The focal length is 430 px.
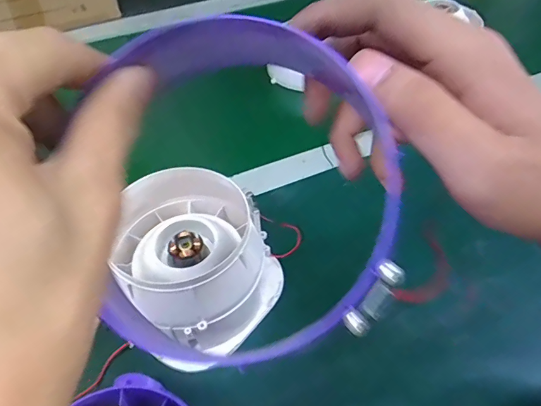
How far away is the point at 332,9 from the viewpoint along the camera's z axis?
164mm

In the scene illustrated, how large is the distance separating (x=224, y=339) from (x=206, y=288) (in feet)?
0.270

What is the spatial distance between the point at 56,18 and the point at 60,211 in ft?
2.419

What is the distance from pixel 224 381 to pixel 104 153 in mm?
261

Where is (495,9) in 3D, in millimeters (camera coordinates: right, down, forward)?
(696, -596, 1326)

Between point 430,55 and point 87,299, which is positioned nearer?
point 87,299

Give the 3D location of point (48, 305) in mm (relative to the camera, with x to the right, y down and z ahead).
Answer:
(-51, 24, 99)

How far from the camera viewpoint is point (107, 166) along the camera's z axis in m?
0.132

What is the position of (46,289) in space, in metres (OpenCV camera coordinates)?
(-0.051, 0.020, 0.098)

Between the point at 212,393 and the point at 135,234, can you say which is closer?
the point at 212,393

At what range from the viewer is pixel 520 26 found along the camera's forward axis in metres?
1.358

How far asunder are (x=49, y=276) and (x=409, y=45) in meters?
0.141

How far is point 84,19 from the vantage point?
72.8 cm

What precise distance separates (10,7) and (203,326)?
635 mm

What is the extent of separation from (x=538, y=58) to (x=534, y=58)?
14mm

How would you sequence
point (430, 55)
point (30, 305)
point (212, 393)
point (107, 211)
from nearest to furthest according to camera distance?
point (30, 305), point (107, 211), point (430, 55), point (212, 393)

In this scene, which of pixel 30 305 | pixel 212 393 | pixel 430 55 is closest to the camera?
pixel 30 305

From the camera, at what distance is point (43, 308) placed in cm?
9.8

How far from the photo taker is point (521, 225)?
16.0 cm

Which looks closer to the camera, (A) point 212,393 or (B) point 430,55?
(B) point 430,55

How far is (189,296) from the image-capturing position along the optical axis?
303mm

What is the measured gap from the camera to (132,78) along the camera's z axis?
15.2 centimetres

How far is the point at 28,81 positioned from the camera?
0.358 feet
